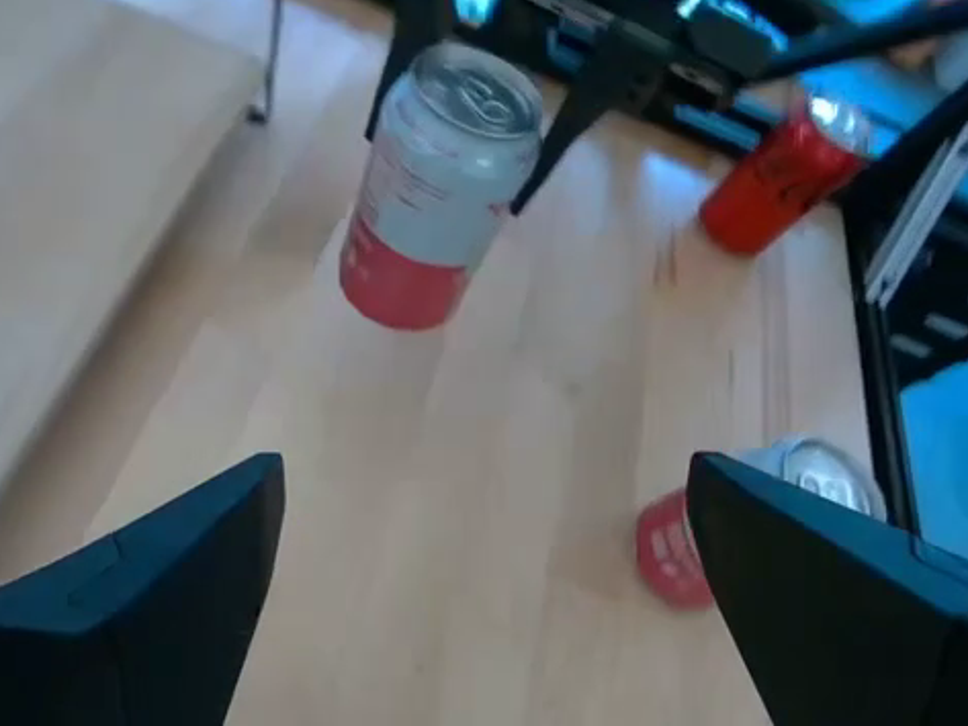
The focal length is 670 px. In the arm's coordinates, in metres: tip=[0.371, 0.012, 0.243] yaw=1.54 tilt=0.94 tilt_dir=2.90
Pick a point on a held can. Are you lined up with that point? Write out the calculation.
Held can: pixel (422, 185)
Going straight down, the gripper lands at: (294, 674)
Error right in the picture ≈ 0.015 m
Error up in the picture ≈ 0.163 m
Picture right, in the arm's axes = (cos(yaw), sin(yaw)) = (cos(1.54), sin(1.54)) = (0.031, 1.000)
Picture up, in the arm's axes = (-sin(yaw), cos(yaw)) = (-1.000, 0.031)
Move = error right × picture right + error up × picture up = 0.015 × (0.031, 1.000) + 0.163 × (-1.000, 0.031) = (-0.163, 0.020) m
Goal = tip + move = (0.371, 0.012) + (-0.163, 0.020) = (0.208, 0.032) m
Length of the move = √((-0.163)² + 0.020²) = 0.164 m
Lined up (within 0.02 m)? 0.164 ≥ 0.02, so no
